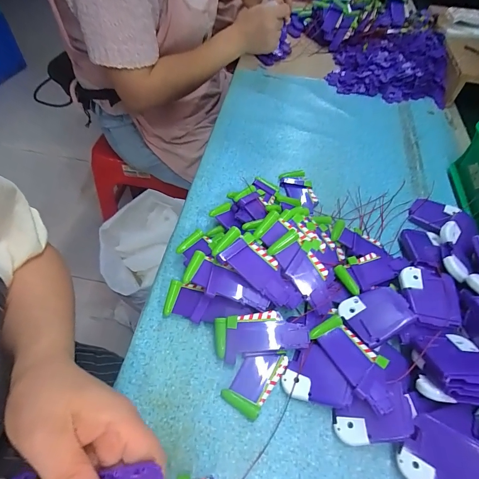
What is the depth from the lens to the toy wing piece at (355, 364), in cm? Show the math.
Edges: (319, 324), (390, 410)
True size across the view ≈ 10.4 cm
Apparent size = √((390 − 319)² + (410 − 324)²) = 112 px
Focal length ≈ 310 px
Distance = focal length × true size / apparent size = 310 × 10.4 / 112 = 28.8 cm
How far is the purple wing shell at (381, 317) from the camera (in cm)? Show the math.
Edges: (351, 330), (402, 296)
True size across the view ≈ 6.1 cm
Apparent size = √((402 − 351)² + (330 − 296)²) = 61 px
Distance = focal length × true size / apparent size = 310 × 6.1 / 61 = 31.0 cm
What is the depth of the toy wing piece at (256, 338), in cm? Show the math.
Edges: (214, 342), (308, 329)
True size across the view ≈ 9.4 cm
Apparent size = √((308 − 214)² + (342 − 329)²) = 95 px
Distance = focal length × true size / apparent size = 310 × 9.4 / 95 = 30.7 cm
